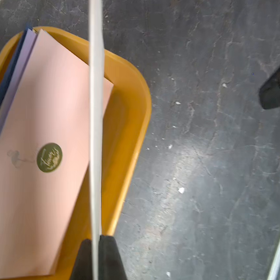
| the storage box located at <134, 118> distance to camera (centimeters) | 25.3 |
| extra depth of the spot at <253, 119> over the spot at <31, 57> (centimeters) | 17.6 |
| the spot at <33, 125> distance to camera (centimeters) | 19.5 |
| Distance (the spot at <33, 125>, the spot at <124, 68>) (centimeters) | 11.2 |
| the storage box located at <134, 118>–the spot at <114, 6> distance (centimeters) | 16.6 |
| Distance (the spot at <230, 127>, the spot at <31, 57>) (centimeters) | 28.4 |
